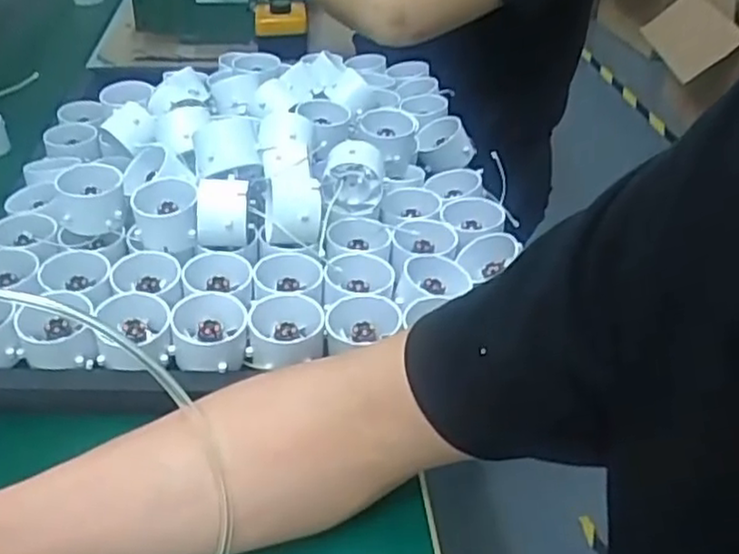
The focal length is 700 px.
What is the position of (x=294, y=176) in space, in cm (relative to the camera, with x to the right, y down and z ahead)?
(-5.7, -7.5, 52.3)

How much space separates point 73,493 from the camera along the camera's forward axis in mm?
323

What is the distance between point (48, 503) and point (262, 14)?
2.443 feet

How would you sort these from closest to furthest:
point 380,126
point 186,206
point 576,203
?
point 186,206 → point 380,126 → point 576,203

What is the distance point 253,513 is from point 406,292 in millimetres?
205

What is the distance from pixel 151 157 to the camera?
1.795ft

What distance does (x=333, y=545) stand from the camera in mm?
374

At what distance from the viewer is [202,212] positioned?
0.499 meters

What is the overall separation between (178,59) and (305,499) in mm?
745

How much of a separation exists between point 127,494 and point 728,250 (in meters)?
0.275

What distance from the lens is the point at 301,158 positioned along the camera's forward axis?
54.2 cm

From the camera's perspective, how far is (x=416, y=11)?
90.5cm

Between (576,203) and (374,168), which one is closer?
(374,168)

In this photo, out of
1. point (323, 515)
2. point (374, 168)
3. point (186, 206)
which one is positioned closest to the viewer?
point (323, 515)

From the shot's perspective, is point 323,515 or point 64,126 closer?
point 323,515

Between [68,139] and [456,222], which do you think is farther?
[68,139]

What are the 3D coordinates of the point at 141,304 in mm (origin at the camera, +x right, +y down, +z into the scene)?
(-156, 19, 463)

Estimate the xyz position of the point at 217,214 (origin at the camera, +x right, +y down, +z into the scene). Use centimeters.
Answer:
(-11.1, -4.5, 50.2)

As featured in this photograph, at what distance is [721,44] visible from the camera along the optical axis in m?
2.480

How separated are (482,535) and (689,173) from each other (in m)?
0.403

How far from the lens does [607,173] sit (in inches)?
96.16

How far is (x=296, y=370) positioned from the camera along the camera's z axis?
372mm

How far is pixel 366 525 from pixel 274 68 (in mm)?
478
